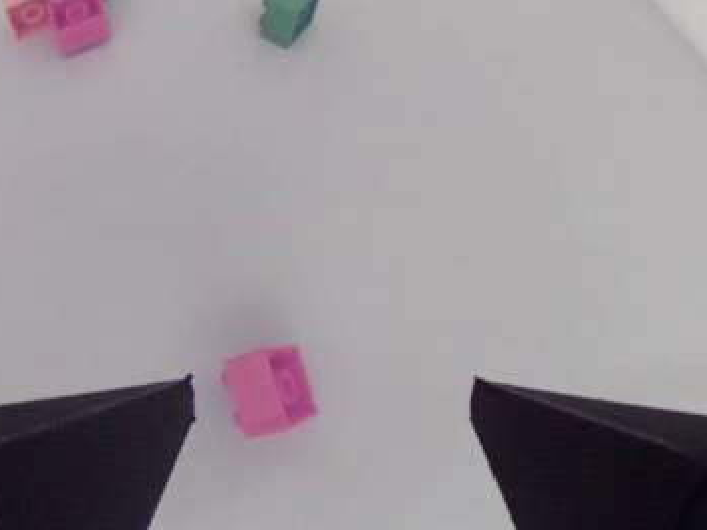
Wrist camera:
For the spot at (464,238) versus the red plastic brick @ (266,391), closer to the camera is the red plastic brick @ (266,391).
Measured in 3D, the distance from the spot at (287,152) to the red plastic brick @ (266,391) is 123 millimeters.
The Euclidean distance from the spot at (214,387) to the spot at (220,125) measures 128 millimeters.
